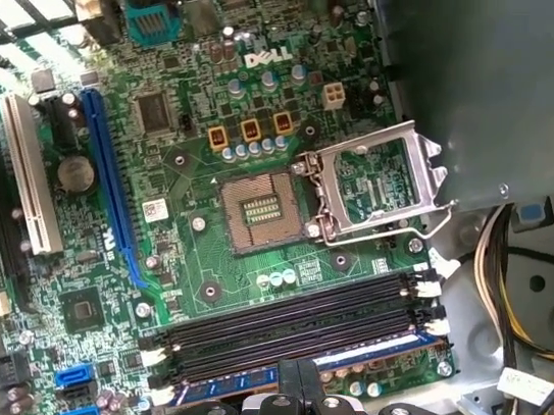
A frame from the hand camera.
Find the distance between the open processor socket and the camera. Use metres.

0.227

What width must the gripper clear to close on the open processor socket? Use metres.

0.039

Which has the larger distance to the camera, the green motherboard or the ram?

green motherboard

how far between the ram at (375, 358) and the open processor socket at (263, 209)
Use metres.

0.098

